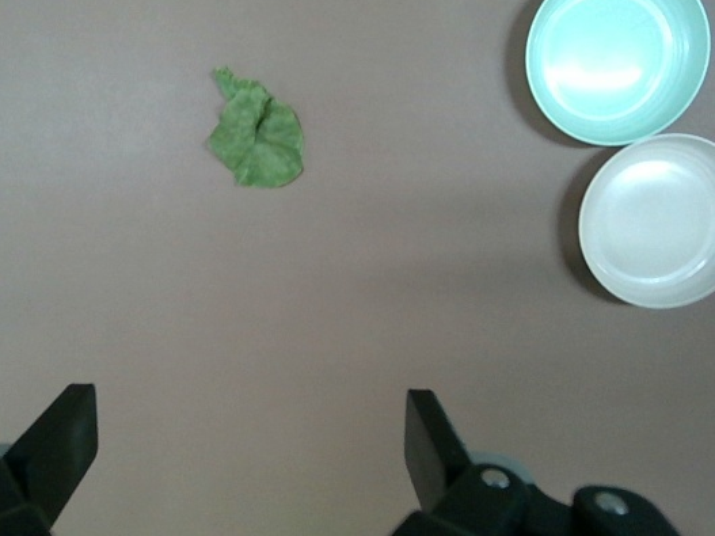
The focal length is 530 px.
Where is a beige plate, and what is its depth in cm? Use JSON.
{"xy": [655, 221], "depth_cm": 60.6}
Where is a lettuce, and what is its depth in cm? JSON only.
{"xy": [258, 136], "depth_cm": 59.6}
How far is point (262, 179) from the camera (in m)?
0.607
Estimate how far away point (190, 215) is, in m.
0.617
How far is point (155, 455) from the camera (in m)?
0.655
